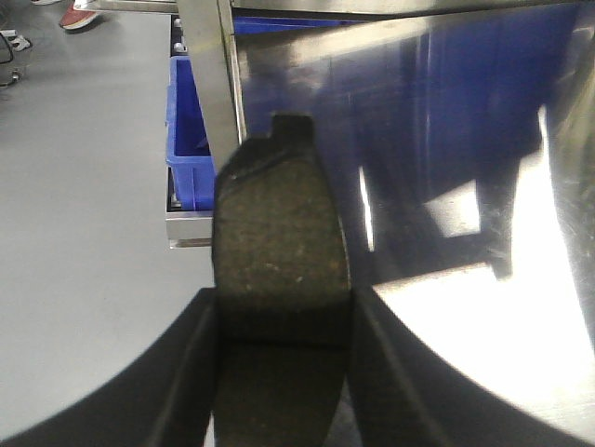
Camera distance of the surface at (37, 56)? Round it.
roughly 77 in
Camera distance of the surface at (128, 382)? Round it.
roughly 3 in
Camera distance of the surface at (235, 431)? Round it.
roughly 5 in
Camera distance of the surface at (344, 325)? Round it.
roughly 4 in
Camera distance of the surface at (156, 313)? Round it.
roughly 48 in
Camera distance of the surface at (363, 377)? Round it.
roughly 4 in
